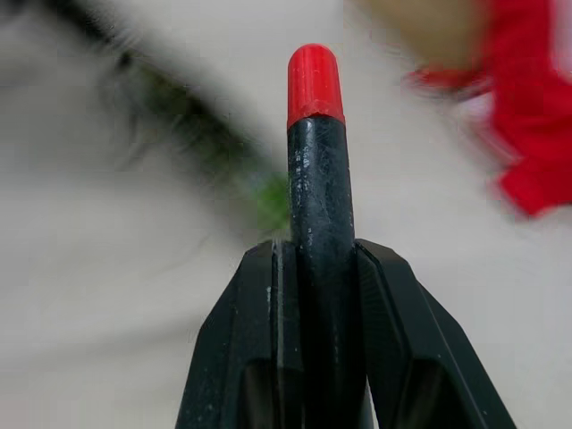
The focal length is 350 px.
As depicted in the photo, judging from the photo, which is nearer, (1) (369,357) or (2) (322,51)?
(1) (369,357)

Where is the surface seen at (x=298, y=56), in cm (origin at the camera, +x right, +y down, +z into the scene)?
(0.6, -5.3, 11.8)

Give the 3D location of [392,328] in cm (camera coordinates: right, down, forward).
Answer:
(2.0, 2.0, 6.2)

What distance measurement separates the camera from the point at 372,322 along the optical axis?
7.0 centimetres

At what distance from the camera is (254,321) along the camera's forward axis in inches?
2.43

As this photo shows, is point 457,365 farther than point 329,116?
No

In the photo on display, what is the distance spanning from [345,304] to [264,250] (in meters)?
0.02

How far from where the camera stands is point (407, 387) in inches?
2.33

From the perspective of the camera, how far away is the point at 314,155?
9.8cm

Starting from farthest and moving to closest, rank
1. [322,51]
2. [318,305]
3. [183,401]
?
1. [322,51]
2. [318,305]
3. [183,401]

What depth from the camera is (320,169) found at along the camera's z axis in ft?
0.32

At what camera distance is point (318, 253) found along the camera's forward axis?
0.08 m

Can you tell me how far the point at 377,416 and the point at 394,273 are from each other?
0.090 feet

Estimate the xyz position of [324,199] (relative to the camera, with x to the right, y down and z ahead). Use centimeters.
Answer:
(1.1, -0.4, 9.2)

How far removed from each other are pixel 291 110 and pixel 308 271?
2.08 inches

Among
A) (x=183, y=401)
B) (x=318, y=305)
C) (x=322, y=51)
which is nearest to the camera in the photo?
(x=183, y=401)

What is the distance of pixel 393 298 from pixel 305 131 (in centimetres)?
5.6

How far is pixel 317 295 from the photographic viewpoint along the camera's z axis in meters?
0.08

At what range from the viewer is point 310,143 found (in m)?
0.10

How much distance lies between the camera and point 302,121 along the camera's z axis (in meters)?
0.10

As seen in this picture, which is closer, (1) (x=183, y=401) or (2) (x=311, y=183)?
(1) (x=183, y=401)
